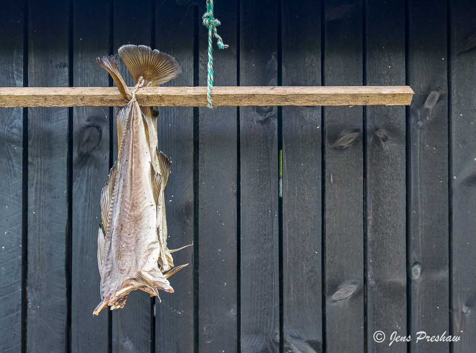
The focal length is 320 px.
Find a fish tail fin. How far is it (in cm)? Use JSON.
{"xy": [149, 64], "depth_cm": 71.0}
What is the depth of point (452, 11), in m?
0.883
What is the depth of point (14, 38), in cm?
87.1
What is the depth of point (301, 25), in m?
0.883
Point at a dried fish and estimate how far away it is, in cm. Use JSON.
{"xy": [135, 187], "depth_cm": 69.5}
